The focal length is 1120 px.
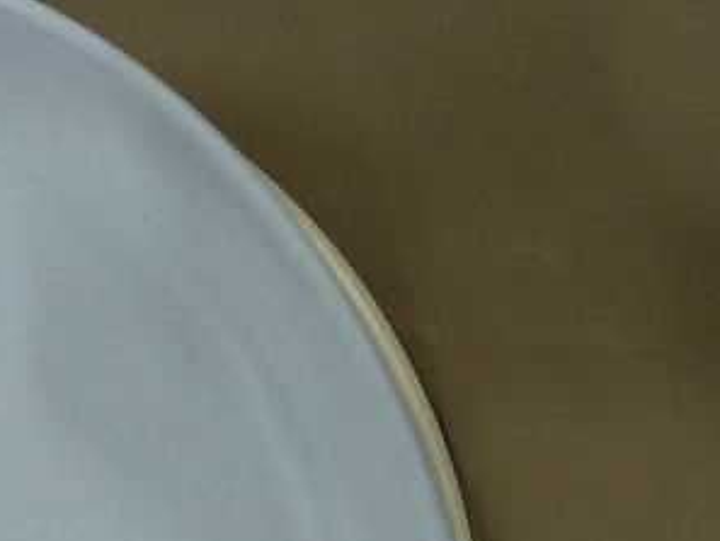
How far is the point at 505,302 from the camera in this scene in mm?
214

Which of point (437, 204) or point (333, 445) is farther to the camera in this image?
point (437, 204)

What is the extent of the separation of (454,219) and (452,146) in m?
0.01

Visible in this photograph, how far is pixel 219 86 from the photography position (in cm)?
22.9

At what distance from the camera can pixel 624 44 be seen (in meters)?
0.20

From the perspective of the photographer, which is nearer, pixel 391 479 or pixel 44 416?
pixel 391 479

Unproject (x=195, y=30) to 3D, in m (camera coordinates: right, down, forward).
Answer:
(-0.034, -0.050, 0.229)

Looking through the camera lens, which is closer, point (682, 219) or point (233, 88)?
point (682, 219)

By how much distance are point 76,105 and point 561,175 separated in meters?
0.09

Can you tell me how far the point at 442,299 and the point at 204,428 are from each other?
5.1 centimetres

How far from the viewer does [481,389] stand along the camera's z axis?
0.715ft

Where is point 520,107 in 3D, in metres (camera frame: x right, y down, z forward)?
(0.030, -0.030, 0.207)

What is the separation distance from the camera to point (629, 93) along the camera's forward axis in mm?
200

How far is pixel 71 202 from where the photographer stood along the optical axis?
0.665ft

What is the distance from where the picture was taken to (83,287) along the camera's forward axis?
0.20 meters

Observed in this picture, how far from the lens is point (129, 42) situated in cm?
23.6

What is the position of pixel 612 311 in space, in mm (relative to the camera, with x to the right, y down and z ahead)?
(46, 7, 208)

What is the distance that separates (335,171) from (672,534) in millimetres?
93

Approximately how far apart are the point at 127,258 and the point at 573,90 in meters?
0.09

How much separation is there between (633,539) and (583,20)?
97 millimetres

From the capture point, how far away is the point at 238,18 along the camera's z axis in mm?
226
